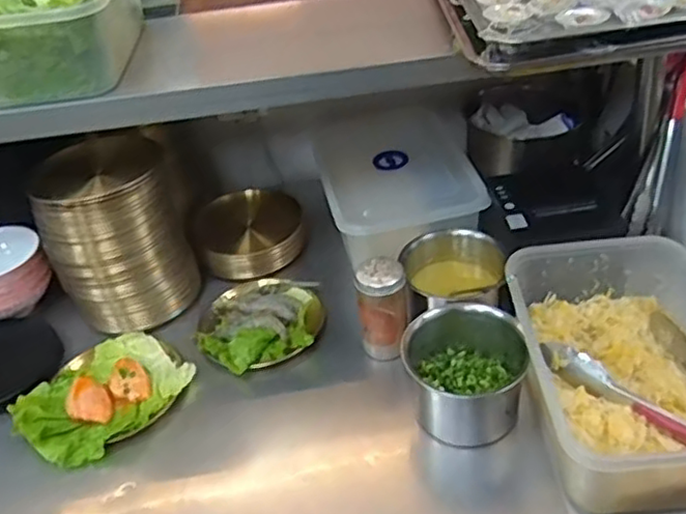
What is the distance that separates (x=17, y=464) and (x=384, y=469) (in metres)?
0.42

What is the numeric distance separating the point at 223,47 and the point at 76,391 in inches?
23.23

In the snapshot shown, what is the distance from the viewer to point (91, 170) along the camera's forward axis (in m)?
0.90

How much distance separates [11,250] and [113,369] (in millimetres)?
266

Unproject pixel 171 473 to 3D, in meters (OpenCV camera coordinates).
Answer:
(-0.195, 0.246, 0.789)

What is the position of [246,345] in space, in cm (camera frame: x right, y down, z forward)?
(-12.1, 11.1, 86.4)

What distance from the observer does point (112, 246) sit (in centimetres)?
91.2

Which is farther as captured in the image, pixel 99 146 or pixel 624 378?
pixel 99 146

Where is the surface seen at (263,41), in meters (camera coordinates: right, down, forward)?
(-0.126, -0.344, 1.087)

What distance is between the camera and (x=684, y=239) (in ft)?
3.46

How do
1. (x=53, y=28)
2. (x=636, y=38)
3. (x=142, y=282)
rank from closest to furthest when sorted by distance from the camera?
(x=636, y=38) → (x=53, y=28) → (x=142, y=282)

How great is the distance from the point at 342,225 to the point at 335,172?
16.3cm

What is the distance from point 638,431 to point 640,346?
184mm

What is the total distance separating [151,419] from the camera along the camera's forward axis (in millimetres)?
812

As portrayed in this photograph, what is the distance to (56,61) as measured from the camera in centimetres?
77.0

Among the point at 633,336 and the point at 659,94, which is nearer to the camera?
the point at 633,336

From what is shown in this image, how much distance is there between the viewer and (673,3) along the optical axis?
70.6 centimetres

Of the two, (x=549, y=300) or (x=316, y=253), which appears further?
(x=316, y=253)

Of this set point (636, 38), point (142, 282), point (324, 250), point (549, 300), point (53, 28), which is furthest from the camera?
point (324, 250)

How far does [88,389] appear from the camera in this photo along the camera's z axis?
2.786ft

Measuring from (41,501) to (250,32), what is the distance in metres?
0.73

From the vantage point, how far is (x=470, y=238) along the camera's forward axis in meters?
0.88

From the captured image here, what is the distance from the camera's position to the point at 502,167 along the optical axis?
107.4 cm
